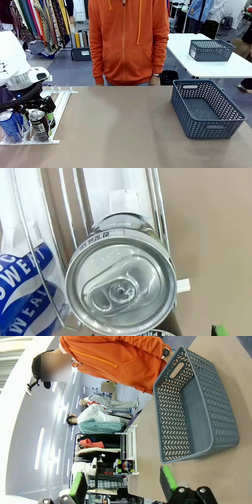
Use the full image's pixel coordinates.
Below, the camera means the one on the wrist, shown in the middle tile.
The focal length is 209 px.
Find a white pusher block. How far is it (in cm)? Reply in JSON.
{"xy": [124, 202], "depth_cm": 21.6}
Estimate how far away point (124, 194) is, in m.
0.212
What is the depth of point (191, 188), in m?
0.220
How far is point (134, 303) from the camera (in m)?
0.108
